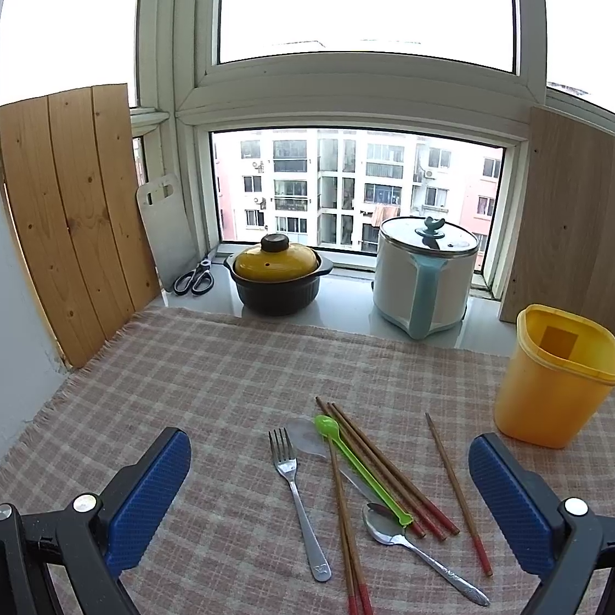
<question>Reading this image like a line of English text, which would you reach first, the metal spoon @ (x=387, y=531) or the yellow lid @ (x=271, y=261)?</question>
<answer>the yellow lid</answer>
<question>If someone said the yellow lid is nearer the camera than the metal spoon @ (x=387, y=531), would they be wrong or right?</question>
<answer>wrong</answer>
<question>Suppose the yellow lid and the metal spoon @ (x=387, y=531) swapped spots. In the image, which side of the yellow lid would the metal spoon @ (x=387, y=531) then be on: right or left?</question>
<answer>left</answer>
<question>Consider two claims. First: the metal spoon @ (x=387, y=531) is farther from the lens than the yellow lid. Second: the yellow lid is farther from the lens than the metal spoon @ (x=387, y=531). Which one is correct, the first claim or the second claim?</question>
<answer>the second claim</answer>
